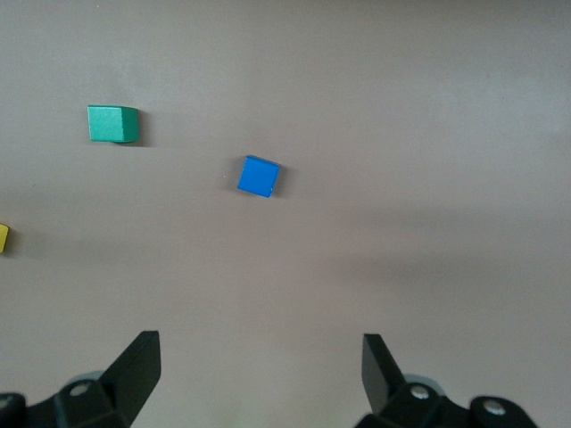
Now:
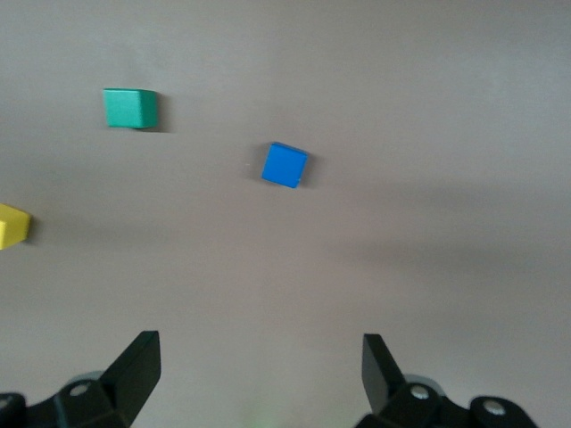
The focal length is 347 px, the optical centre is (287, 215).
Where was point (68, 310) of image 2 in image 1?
[45, 323]
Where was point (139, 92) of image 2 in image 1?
[122, 109]
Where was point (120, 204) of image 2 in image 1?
[101, 215]
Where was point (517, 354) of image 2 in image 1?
[479, 351]
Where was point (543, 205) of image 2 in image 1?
[494, 211]
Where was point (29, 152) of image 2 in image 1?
[11, 165]
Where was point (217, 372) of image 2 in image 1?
[195, 380]
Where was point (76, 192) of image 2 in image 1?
[57, 204]
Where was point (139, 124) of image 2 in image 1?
[121, 138]
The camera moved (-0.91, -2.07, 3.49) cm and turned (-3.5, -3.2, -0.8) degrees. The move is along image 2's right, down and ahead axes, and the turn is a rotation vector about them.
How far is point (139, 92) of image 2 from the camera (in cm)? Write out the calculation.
In image 1: (122, 109)
Lens distortion: small
With the camera's turn undone = (122, 109) rotated by (3.5, 3.2, 0.8) degrees = (144, 86)
Parallax in y = 86 - 92 = -6 px, too small to triangulate
Estimated depth ≈ 44.7 cm
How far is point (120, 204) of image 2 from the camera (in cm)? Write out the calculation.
In image 1: (101, 215)
Lens distortion: small
With the camera's turn undone = (101, 215) rotated by (3.5, 3.2, 0.8) degrees = (125, 192)
Parallax in y = 192 - 204 = -12 px
Pixels from centre = 192 - 215 = -23 px
Depth = (focal length · move down - pixels from centre · move ahead) / parallax = (347 · (-2.07) - (-23) · 3.49) / (-12) = (-718.29 - (-80.27)) / (-12) = -638.02 / (-12) = 53.2 cm
